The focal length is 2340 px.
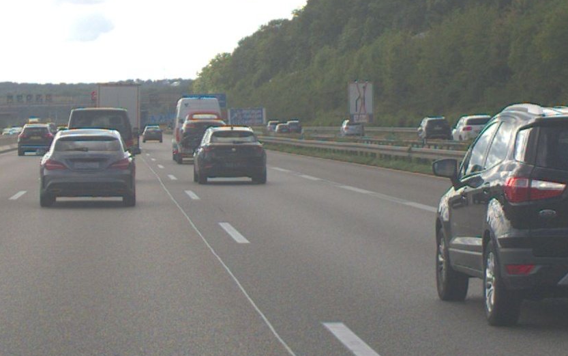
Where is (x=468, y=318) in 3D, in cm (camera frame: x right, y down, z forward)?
(143, 107, 1821)

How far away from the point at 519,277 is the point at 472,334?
31.3 inches

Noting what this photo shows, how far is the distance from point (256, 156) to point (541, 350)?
139 ft

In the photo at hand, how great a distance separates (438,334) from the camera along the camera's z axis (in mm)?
16805

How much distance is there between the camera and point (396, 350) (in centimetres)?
1555

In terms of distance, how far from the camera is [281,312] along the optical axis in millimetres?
18529

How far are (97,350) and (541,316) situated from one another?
302cm

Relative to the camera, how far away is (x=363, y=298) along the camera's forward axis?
19808mm

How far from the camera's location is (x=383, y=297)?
20.0 metres

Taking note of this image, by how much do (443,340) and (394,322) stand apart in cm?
149

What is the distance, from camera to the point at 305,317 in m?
18.2

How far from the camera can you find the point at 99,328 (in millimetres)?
17171

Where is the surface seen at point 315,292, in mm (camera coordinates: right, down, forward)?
(273, 996, 20707)

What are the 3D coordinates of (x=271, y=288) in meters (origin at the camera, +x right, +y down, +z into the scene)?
(-0.11, 0.98, 21.05)

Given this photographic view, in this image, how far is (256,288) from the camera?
21.1 metres

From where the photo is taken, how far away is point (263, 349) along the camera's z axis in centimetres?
1557
